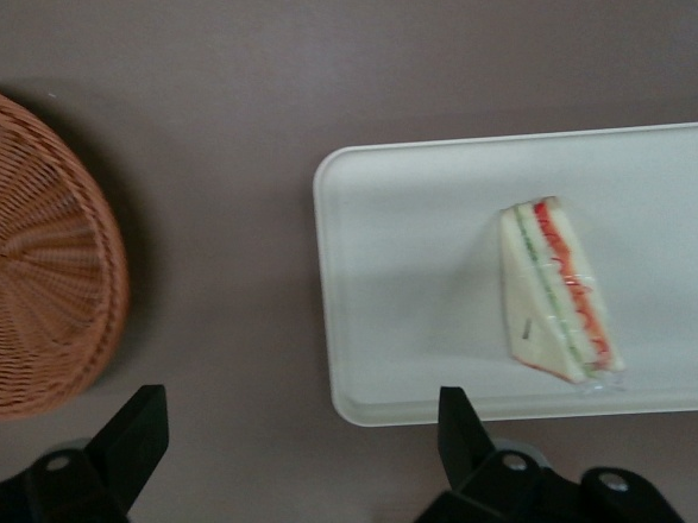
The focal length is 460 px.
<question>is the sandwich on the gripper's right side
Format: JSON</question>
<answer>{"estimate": true}</answer>
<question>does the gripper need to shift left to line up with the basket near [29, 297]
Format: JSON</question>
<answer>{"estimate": true}</answer>
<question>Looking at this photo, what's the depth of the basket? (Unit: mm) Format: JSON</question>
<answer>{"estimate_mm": 413}</answer>
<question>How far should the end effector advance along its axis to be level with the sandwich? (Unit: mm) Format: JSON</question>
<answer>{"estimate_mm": 177}</answer>
